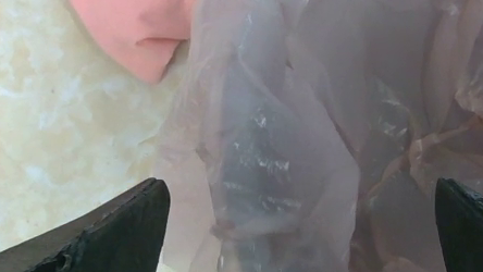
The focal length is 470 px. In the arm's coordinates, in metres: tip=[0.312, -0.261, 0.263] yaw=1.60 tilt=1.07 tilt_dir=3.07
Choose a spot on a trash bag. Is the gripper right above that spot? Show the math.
Trash bag: pixel (460, 21)
Where the gripper would land: (300, 191)
Offset right in the image ≈ 0.116 m
Offset up in the image ≈ 0.110 m
Image right, in the arm's axes = (cos(yaw), sin(yaw)) = (cos(1.60), sin(1.60)) = (-0.029, 1.000)
Image up, in the arm's axes = (-sin(yaw), cos(yaw)) = (-1.000, -0.029)
Move = offset right × image right + offset up × image up = 0.116 × (-0.029, 1.000) + 0.110 × (-1.000, -0.029) = (-0.113, 0.113) m
Target = tip + move = (0.312, -0.261) + (-0.113, 0.113) = (0.199, -0.148) m
Length of the move = √((-0.113)² + 0.113²) = 0.160 m
Lined up (within 0.02 m)? 0.160 ≥ 0.02, so no
